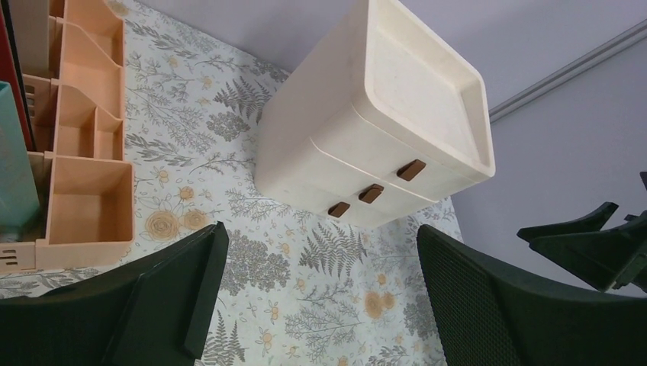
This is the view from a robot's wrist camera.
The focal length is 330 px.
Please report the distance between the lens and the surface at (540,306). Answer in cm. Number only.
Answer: 6.3
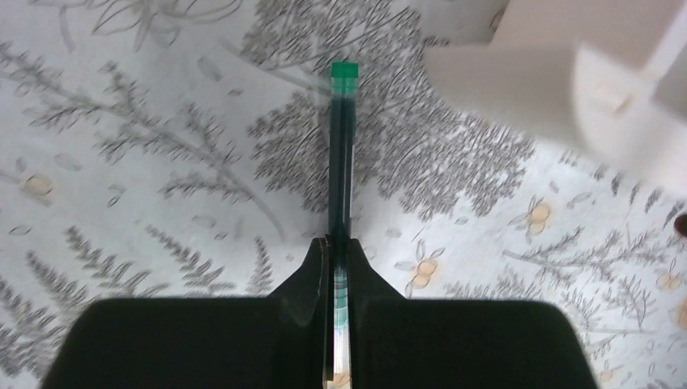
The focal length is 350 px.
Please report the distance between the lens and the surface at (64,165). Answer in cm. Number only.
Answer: 12.6
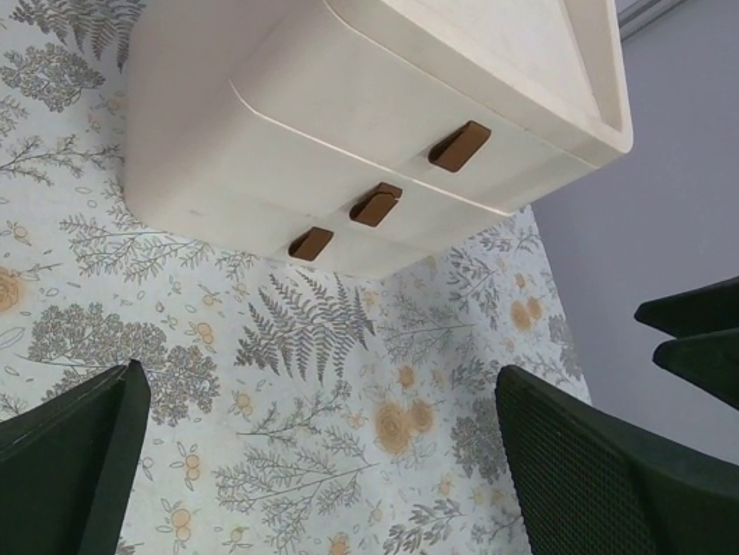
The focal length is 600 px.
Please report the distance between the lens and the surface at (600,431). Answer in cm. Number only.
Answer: 9.9
